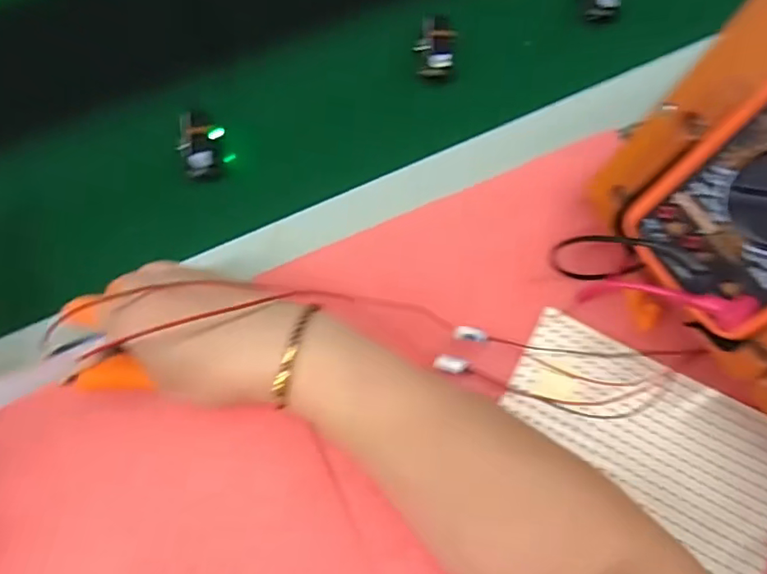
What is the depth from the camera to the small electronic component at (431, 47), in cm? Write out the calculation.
Edges: (436, 15), (433, 80)
True size across the line of sight ≈ 4.8 cm
Size in the image = √((436 - 433)² + (80 - 15)²) = 65 px
Focal length ≈ 550 px
Distance = focal length × true size / size in the image = 550 × 4.8 / 65 = 40.6 cm
